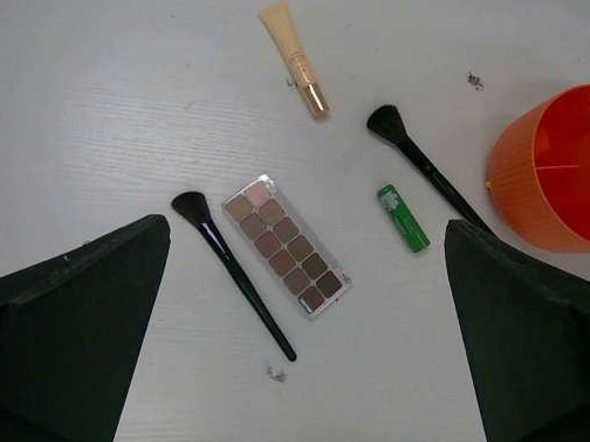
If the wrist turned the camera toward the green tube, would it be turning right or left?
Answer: right
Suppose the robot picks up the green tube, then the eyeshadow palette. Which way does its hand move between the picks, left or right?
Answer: left
